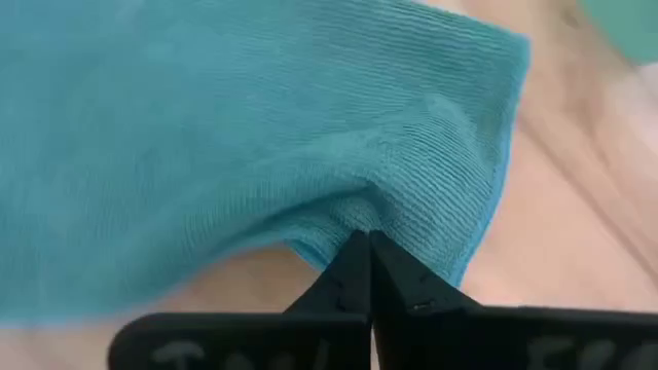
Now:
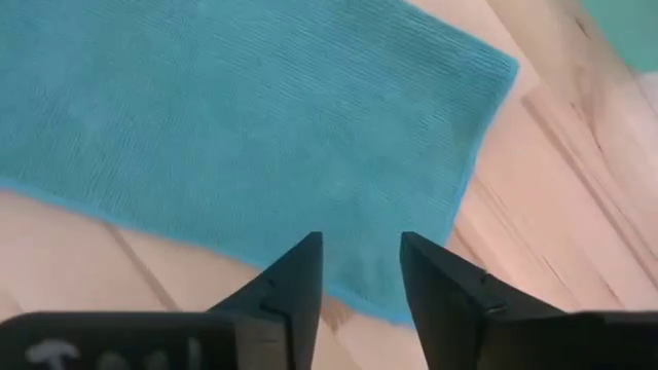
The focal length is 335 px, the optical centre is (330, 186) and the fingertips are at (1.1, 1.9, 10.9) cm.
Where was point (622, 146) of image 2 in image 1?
[625, 150]
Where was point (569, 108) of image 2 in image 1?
[561, 116]
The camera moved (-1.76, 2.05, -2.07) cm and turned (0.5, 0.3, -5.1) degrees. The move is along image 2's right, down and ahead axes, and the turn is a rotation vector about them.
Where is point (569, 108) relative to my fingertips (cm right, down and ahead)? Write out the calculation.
In image 1: (561, 116)
Lens distortion: small
Corrected for the turn = (561, 116) rotated by (-0.5, -0.3, 5.1) degrees = (563, 140)
Parallax in y = 140 - 108 = 32 px
Pixels from centre = 140 - 186 = -46 px
Depth = (focal length * move down - pixels from centre * move ahead) / parallax = (335 * 2.05 - (-46) * (-2.07)) / 32 = (686.75 - 95.22) / 32 = 591.53 / 32 = 18.5 cm
Right of the camera: about 13.4 cm
Down from the camera: about -4.4 cm
From the fingertips = (right, down, depth) - fingertips = (13.4, -4.4, 18.5) - (1.1, 1.9, 10.9) = (12.3, -6.3, 7.6) cm
If I closed now, would that point be between the fingertips? no
